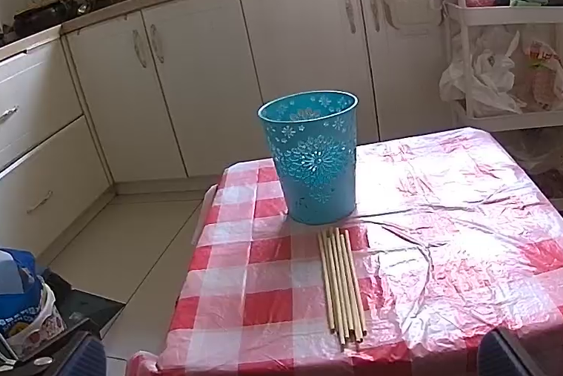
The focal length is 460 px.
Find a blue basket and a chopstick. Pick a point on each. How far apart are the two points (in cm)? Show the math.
Blue basket: at (310, 128), depth: about 56.4 cm
Chopstick: at (344, 302), depth: about 49.3 cm
Difference in the image plane: about 20.6 cm
Depth difference = 56.4 - 49.3 = 7.1 cm
Distance = sqrt(difference in the image plane^2 + depth difference^2) = sqrt(20.6^2 + 7.1^2) = 21.8 cm
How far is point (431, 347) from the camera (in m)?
0.412
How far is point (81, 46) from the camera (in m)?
1.539
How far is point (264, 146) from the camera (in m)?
1.611
